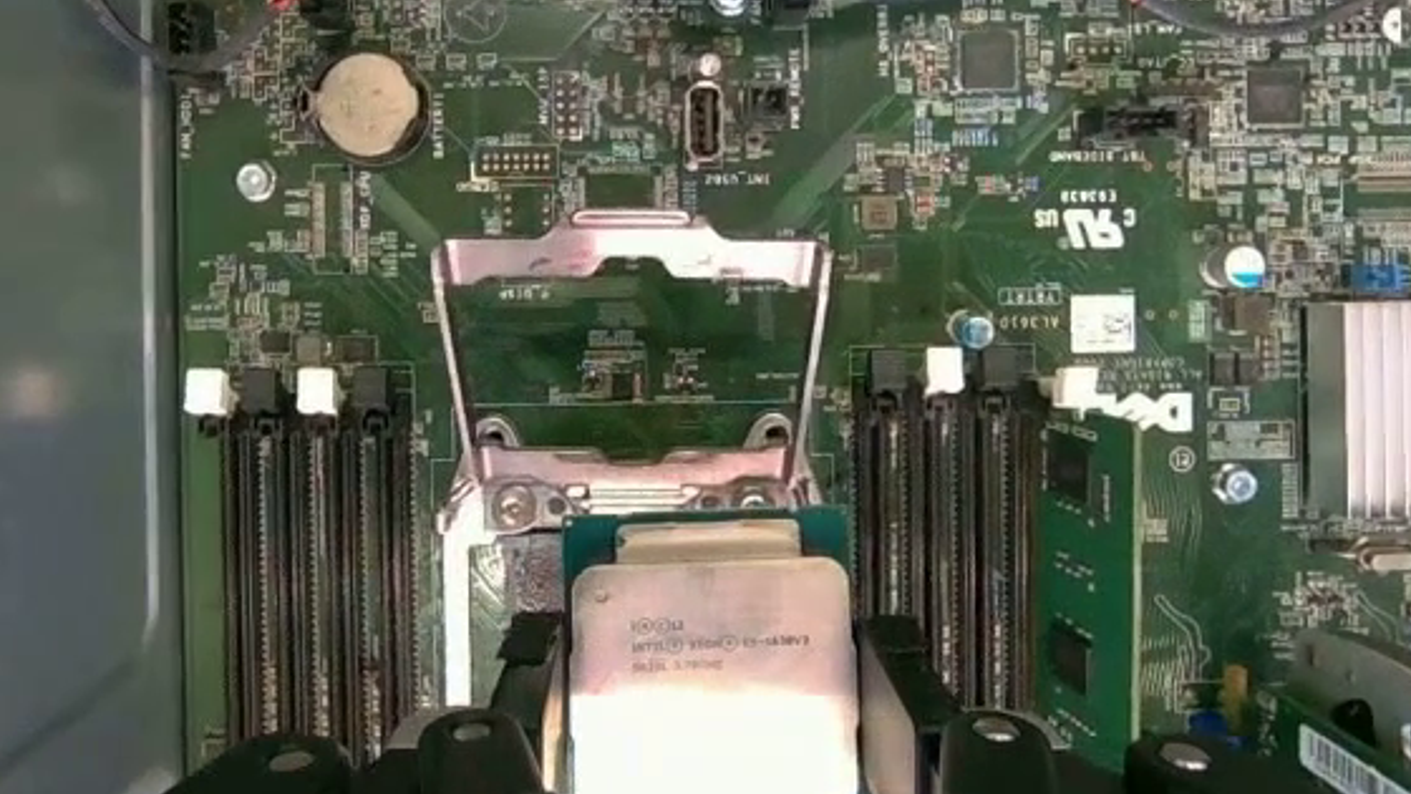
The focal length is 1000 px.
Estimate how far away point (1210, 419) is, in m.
0.20
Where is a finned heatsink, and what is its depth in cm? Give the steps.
Position in the image: (1384, 404)
Endpoints: (1385, 301), (1385, 520)
Apparent span = 520 - 301 = 219 px
Real span ~ 4.2 cm
Distance from the camera = focal length * real span / apparent span = 1000 * 4.2 / 219 = 19.2 cm
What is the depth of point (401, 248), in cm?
19.9
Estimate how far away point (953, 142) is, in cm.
19.9
